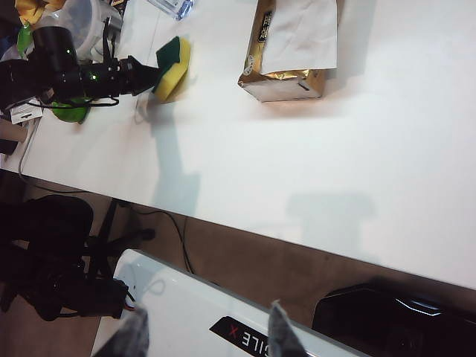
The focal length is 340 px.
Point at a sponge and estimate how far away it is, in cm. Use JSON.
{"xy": [174, 55], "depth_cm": 60.7}
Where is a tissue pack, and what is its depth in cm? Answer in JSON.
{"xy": [291, 85], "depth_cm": 39.2}
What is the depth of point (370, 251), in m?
0.332
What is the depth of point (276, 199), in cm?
42.2
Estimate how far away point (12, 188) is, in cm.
313.8
